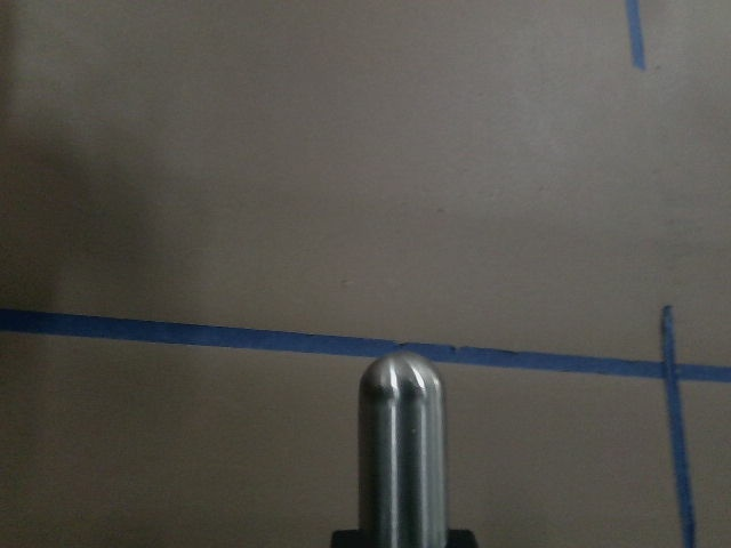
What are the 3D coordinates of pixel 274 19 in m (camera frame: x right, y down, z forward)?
(-0.052, -0.146, 0.301)

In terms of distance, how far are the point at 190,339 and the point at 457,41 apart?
0.24 metres

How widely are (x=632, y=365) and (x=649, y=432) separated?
0.123ft

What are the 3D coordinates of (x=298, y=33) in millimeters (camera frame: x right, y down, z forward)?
(-38, -139, 303)

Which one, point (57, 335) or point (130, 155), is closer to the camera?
point (57, 335)

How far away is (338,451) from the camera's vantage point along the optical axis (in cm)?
25.7

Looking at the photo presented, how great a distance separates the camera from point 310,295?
0.27m

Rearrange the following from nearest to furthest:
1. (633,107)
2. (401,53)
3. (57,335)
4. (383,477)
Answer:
1. (383,477)
2. (57,335)
3. (401,53)
4. (633,107)

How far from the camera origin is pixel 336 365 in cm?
26.6

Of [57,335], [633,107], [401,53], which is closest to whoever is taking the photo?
[57,335]

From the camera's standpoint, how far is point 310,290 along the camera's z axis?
271 millimetres

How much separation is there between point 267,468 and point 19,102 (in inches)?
8.44

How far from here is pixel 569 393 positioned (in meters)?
0.29

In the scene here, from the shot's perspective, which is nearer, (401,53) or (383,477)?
(383,477)

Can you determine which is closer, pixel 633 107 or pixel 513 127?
pixel 513 127

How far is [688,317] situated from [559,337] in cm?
9.0

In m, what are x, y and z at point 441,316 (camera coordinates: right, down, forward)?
(0.040, 0.021, 0.285)

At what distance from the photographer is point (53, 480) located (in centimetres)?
22.7

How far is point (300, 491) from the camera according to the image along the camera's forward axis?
249 millimetres

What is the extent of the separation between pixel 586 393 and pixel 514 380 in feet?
0.14

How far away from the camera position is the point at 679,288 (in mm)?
325

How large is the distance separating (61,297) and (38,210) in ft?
0.14

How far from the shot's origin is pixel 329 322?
27.0cm
